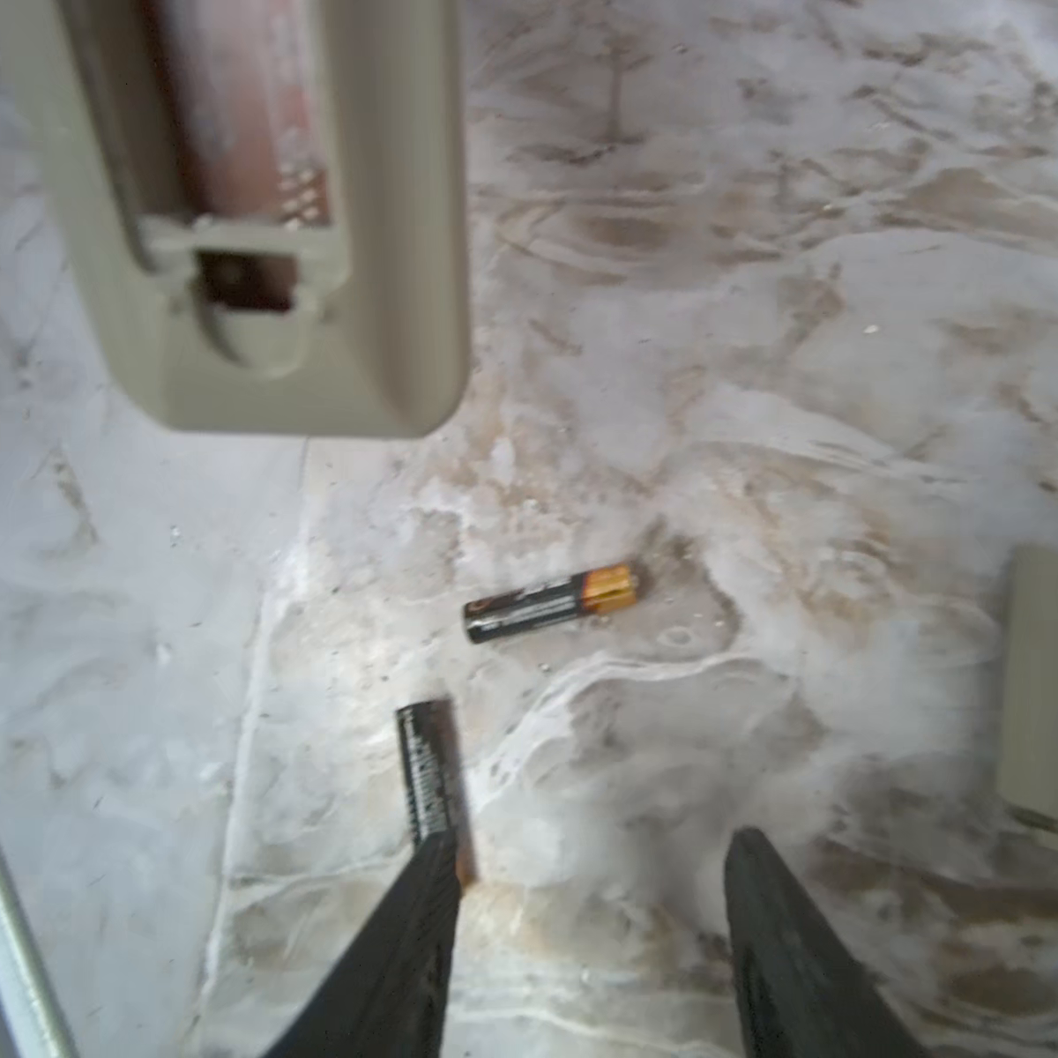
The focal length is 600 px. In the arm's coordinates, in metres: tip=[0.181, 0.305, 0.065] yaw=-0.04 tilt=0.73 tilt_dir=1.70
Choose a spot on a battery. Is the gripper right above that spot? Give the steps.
Battery: at (599, 589)
Going straight down, the gripper lands at: (618, 802)
Offset right in the picture ≈ -0.003 m
Offset up in the picture ≈ 0.046 m
Picture right, in the arm's axes = (cos(yaw), sin(yaw)) = (cos(-0.04), sin(-0.04)) = (0.999, -0.040)
Picture up, in the arm's axes = (-sin(yaw), cos(yaw)) = (0.040, 0.999)
Move = offset right × picture right + offset up × picture up = -0.003 × (0.999, -0.040) + 0.046 × (0.040, 0.999) = (-0.001, 0.046) m
Target = tip + move = (0.181, 0.305) + (-0.001, 0.046) = (0.180, 0.351) m
Distance to move = √((-0.001)² + 0.046²) = 0.046 m
Lined up (within 0.02 m)? 0.046 ≥ 0.02, so no
